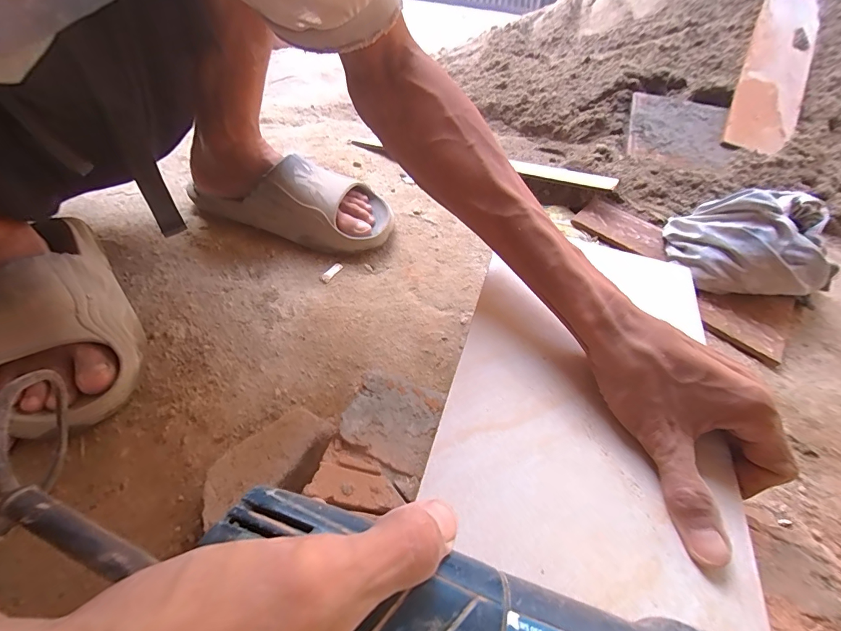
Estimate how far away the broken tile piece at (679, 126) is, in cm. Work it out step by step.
Edge pixels: (628, 135), (733, 150)
Physical size ~ 19.9 cm
Size in pixels = sqrt((733 - 628)**2 + (150 - 135)**2) = 106 px
Focal length ~ 380 px
Distance from the camera = focal length * physical size / size in pixels = 380 * 19.9 / 106 = 71.3 cm
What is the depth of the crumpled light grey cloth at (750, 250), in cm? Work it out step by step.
Edge pixels: (667, 258), (838, 266)
Physical size ~ 22.0 cm
Size in pixels = sqrt((838 - 667)**2 + (266 - 258)**2) = 171 px
Distance from the camera = focal length * physical size / size in pixels = 380 * 22.0 / 171 = 48.9 cm
